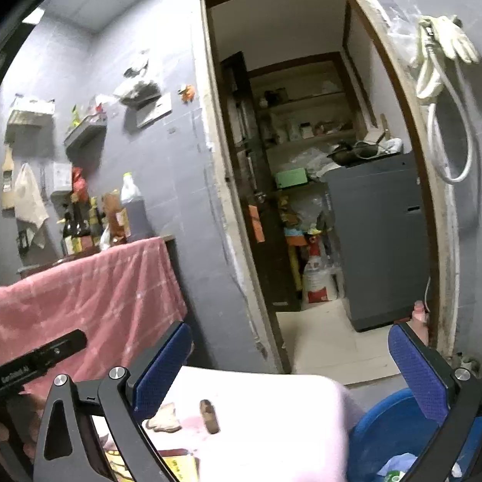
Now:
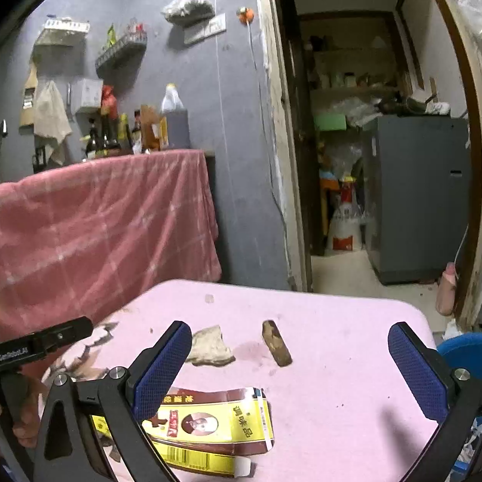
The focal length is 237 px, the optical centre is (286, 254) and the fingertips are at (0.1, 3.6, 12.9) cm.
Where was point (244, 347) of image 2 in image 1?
[189, 419]
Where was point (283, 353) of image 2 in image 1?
[212, 425]
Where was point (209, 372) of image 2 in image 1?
[162, 436]
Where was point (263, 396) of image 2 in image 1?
[191, 454]
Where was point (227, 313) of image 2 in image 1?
[180, 392]
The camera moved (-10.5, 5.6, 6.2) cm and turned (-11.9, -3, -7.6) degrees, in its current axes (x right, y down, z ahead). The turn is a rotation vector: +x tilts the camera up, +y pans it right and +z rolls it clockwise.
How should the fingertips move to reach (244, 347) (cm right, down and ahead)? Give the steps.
Same point in image 1: (189, 419)
Lens distortion: too large to triangulate
Depth by eye ≈ 24.2 cm
Right of the camera ≈ -4.6 cm
Down from the camera ≈ 10.3 cm
From the fingertips = (right, down, depth) - fingertips = (-4.6, 10.3, 24.2) - (0.1, 3.6, 12.9) = (-4.7, 6.7, 11.3) cm
Between the fingers? no
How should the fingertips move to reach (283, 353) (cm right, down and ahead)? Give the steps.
Same point in image 1: (212, 425)
Lens distortion: too large to triangulate
Depth by eye ≈ 21.6 cm
Right of the camera ≈ -0.3 cm
Down from the camera ≈ 9.7 cm
From the fingertips = (right, down, depth) - fingertips = (-0.3, 9.7, 21.6) - (0.1, 3.6, 12.9) = (-0.4, 6.1, 8.7) cm
Between the fingers? no
